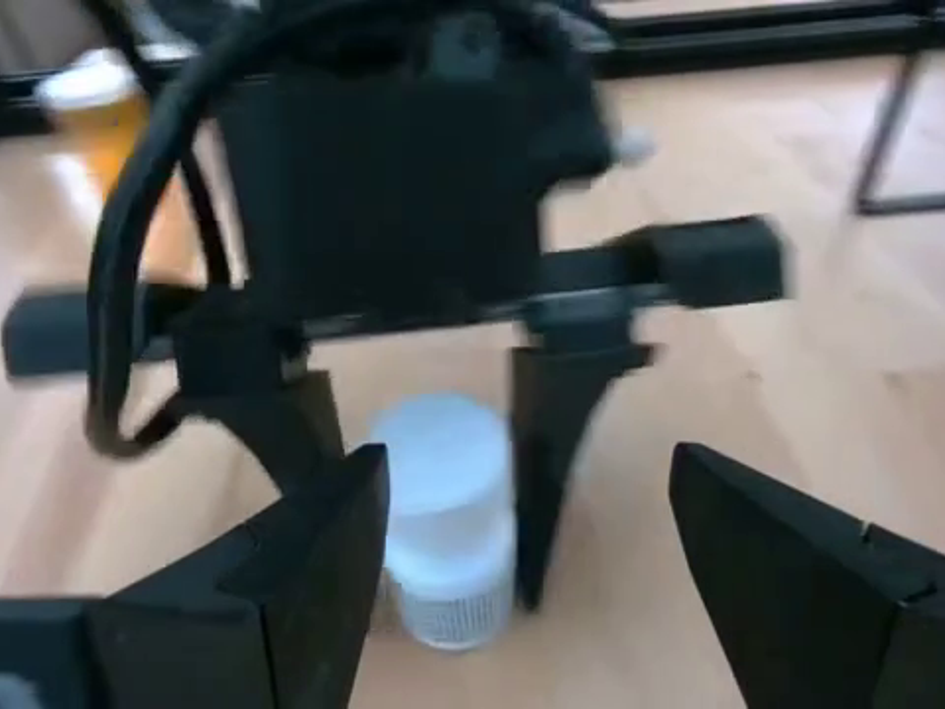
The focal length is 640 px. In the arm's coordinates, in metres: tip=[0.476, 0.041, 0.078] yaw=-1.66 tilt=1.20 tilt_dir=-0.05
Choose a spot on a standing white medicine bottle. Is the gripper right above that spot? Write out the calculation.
Standing white medicine bottle: pixel (441, 516)
Spot straight below the gripper: (535, 677)
Offset right in the image ≈ -0.018 m
Offset up in the image ≈ 0.009 m
Image right, in the arm's axes = (cos(yaw), sin(yaw)) = (cos(-1.66), sin(-1.66)) = (-0.089, -0.996)
Image up, in the arm's axes = (-sin(yaw), cos(yaw)) = (0.996, -0.089)
Move = offset right · image right + offset up · image up = -0.018 · (-0.089, -0.996) + 0.009 · (0.996, -0.089) = (0.011, 0.017) m
Goal = tip + move = (0.476, 0.041) + (0.011, 0.017) = (0.487, 0.058) m
Distance to move = √(0.011² + 0.017²) = 0.02025 m
Lined up (within 0.02 m)? 0.02025 ≥ 0.02, so no
